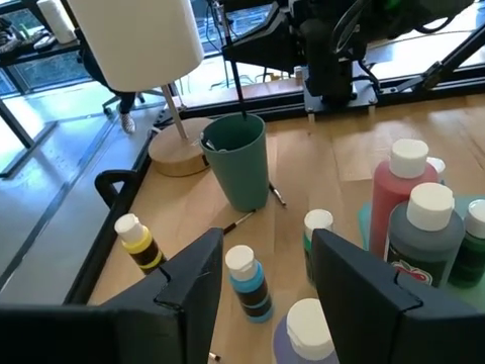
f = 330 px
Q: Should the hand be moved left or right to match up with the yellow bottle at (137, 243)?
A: left
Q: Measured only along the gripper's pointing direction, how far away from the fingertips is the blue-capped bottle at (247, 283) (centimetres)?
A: 15.9
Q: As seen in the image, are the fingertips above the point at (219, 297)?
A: yes
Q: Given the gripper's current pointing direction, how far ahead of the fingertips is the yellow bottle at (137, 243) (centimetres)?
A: 23.2
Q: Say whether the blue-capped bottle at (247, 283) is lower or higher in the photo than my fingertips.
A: lower
